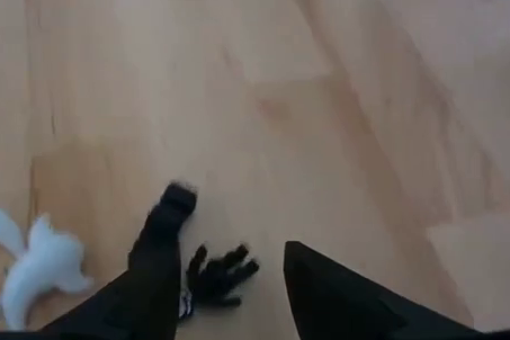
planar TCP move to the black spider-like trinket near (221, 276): left by 5 mm and down by 12 mm
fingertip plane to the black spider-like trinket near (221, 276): 9 mm
